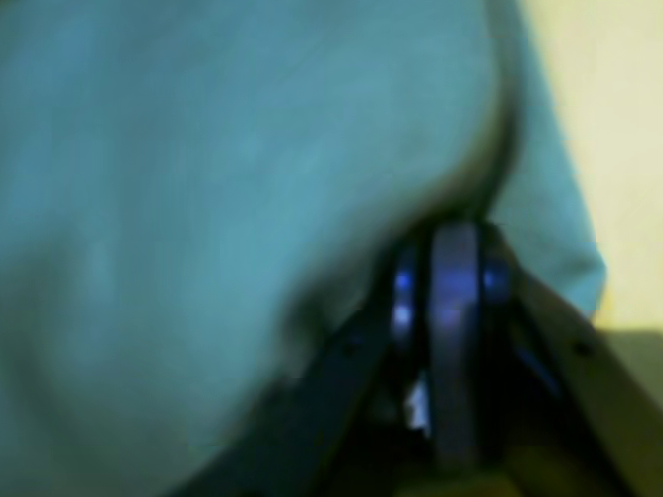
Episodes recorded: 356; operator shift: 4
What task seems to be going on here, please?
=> The gripper seems to be handling a piece of cloth, perhaps to fold or move it.
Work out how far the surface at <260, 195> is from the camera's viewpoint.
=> The depth is 0.128 m.
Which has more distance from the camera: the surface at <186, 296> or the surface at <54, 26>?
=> My answer is the surface at <54, 26>.
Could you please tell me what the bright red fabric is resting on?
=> The fabric is not bright red; it is a teal-blue colour, and what it rests on is hard to make out.
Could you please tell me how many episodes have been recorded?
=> 356 episodes have been recorded.
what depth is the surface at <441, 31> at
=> The depth is 0.125 m.
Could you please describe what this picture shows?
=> A blurry close-up shows teal-blue fabric filling much of the view, with dark gripper parts at the bottom and a pale yellowish surface at the right.
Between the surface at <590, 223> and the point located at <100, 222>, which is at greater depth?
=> I'd go with the point located at <100, 222>.
